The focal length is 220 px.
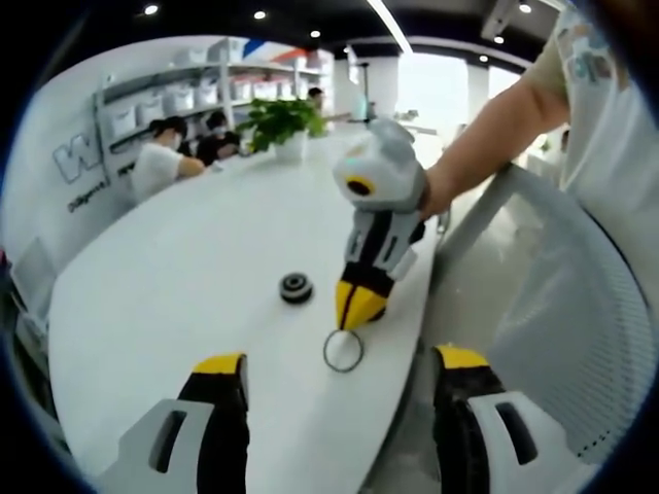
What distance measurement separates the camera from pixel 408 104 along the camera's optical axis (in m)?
4.06

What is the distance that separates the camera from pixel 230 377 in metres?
0.08

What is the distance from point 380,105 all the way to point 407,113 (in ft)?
3.61

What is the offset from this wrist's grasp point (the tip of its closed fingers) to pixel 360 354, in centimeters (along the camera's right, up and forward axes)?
(2.2, -4.7, 9.3)

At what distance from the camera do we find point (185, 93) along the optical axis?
1287 mm

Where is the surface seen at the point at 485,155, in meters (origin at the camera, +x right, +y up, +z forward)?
(0.187, 0.121, 0.207)

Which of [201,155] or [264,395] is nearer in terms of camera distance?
[264,395]

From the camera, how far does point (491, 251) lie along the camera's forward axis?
0.793 ft

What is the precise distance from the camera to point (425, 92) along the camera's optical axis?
146.68 inches

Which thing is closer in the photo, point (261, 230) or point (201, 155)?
point (261, 230)

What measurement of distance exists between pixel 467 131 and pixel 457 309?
243mm

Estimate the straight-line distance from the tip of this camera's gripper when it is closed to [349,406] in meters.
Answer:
0.10

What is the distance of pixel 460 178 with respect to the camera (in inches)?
8.95

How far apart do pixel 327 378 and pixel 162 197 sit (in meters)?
1.02

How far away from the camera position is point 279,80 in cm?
268.6

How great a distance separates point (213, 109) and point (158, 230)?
214.2 cm

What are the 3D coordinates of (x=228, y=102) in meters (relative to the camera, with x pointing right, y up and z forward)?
(-1.187, 1.648, 1.763)

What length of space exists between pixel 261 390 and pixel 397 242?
0.649 ft

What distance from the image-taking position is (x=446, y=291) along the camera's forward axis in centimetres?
30.3

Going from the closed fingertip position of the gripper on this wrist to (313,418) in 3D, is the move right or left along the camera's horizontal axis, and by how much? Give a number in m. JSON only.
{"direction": "left", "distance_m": 0.024}

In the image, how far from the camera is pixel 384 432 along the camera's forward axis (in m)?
0.14

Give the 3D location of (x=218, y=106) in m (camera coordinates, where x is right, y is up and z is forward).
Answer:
(-1.252, 1.558, 1.696)

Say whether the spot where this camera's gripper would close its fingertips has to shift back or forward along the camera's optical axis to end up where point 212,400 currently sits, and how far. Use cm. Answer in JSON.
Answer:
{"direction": "back", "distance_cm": 5.7}

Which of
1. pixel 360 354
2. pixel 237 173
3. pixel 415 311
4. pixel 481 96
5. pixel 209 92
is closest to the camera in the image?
pixel 360 354

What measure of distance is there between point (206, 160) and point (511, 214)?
211.3 centimetres

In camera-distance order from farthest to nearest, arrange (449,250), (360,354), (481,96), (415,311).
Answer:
(481,96) → (449,250) → (415,311) → (360,354)

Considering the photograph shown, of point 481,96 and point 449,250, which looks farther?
point 481,96
